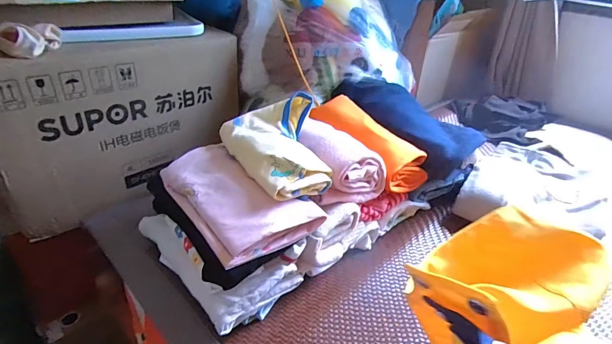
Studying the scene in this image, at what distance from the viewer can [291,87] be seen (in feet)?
2.436

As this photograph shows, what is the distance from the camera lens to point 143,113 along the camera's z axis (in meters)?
0.628

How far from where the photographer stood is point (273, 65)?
74.4 cm

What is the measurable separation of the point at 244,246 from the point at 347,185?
170 mm

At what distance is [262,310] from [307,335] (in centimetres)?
6.4

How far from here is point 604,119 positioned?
3.703 feet

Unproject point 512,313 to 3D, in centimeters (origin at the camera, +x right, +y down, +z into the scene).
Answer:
(19.3, 13.2, 33.4)

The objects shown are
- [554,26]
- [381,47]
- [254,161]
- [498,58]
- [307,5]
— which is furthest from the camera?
[498,58]

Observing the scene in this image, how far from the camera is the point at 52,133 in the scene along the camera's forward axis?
54.2 cm

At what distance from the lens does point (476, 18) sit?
1086mm

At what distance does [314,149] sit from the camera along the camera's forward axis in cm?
50.1

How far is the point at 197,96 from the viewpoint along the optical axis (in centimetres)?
69.3

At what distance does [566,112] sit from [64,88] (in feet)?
4.517

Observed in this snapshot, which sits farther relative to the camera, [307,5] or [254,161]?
[307,5]

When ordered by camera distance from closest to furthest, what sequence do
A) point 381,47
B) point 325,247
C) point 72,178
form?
point 325,247, point 72,178, point 381,47

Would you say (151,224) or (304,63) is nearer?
(151,224)

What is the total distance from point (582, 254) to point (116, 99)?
667 millimetres

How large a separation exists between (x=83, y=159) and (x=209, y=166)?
0.883ft

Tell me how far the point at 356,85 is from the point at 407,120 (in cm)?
16.3

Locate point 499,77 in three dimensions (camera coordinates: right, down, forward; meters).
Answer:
(0.704, -0.343, 1.287)

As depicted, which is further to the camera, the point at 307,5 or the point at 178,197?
the point at 307,5

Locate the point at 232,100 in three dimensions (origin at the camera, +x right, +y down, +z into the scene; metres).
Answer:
(-0.156, -0.150, 0.752)

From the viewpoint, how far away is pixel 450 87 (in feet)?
3.886
